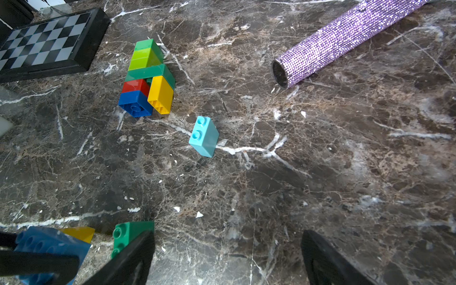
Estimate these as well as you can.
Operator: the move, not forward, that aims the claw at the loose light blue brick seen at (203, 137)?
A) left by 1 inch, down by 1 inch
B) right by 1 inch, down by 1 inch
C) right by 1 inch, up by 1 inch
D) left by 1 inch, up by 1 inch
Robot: D
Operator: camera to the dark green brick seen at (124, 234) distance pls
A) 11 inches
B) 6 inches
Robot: B
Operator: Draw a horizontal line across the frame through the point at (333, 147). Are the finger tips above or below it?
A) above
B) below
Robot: B
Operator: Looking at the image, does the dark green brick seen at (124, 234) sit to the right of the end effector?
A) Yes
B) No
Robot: B
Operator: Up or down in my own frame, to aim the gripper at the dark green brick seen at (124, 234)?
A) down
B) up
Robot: A
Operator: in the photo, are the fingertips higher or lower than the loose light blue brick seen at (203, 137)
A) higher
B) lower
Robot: B
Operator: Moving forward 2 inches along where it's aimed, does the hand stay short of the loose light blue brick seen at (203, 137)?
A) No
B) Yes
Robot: B
